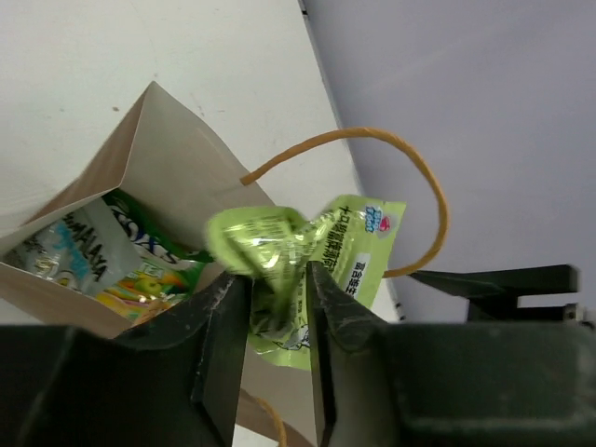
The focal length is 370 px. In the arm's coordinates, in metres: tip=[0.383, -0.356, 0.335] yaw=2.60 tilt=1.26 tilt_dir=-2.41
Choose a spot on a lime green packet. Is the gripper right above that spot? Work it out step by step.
Lime green packet: at (267, 244)
Going straight down, the gripper lands at: (277, 268)
Offset right in the picture ≈ -0.012 m
Offset up in the picture ≈ 0.007 m
Picture right, in the arm's axes = (cos(yaw), sin(yaw)) = (cos(2.60), sin(2.60)) = (-0.857, 0.516)
Picture up, in the arm's axes = (-sin(yaw), cos(yaw)) = (-0.516, -0.857)
Move = offset right × picture right + offset up × picture up = -0.012 × (-0.857, 0.516) + 0.007 × (-0.516, -0.857) = (0.007, -0.012) m
New position = tip + move = (0.383, -0.356) + (0.007, -0.012) = (0.390, -0.368) m
Length of the move = √(0.007² + (-0.012)²) = 0.014 m
Lined up (within 0.02 m)? 0.014 < 0.02, so yes
